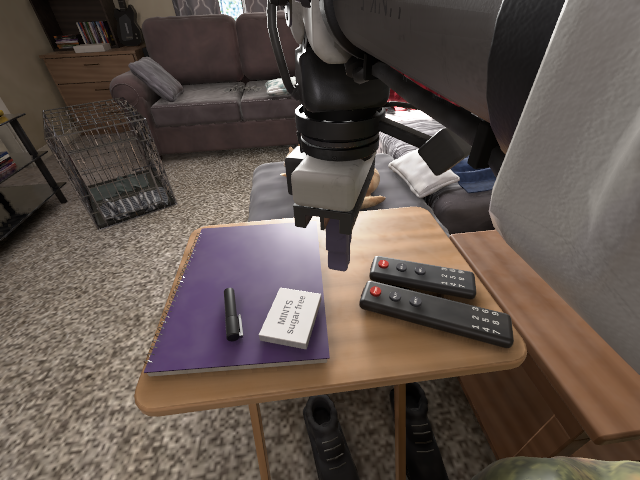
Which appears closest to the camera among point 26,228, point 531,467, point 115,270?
point 531,467

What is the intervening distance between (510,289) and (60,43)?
4.024 meters

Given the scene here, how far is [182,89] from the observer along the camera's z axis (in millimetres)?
2471

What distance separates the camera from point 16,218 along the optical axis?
1.673m

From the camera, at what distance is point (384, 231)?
22.43 inches

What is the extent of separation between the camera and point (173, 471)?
842 millimetres

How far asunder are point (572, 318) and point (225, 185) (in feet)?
6.615

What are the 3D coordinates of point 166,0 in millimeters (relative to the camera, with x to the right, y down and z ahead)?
(-1455, -2270, 2930)

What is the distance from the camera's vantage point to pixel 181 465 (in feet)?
2.795

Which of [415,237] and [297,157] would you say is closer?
[297,157]

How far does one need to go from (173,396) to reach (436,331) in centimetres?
32.2

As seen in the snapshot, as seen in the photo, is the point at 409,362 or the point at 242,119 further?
the point at 242,119

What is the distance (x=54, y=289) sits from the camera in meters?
1.406

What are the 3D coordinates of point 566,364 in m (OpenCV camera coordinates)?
(0.374, 0.189, 0.469)

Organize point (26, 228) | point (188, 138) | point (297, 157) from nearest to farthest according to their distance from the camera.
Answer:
point (297, 157), point (26, 228), point (188, 138)

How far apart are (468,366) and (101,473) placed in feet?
3.387

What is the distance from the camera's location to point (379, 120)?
0.222m

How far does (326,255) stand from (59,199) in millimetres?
2276

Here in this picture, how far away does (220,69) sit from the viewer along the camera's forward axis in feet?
8.476

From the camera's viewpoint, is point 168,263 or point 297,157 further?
point 168,263

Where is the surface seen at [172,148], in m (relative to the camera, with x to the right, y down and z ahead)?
(-1.159, -0.719, 2.430)

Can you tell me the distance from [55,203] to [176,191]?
2.526 ft

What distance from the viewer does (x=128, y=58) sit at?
9.004ft
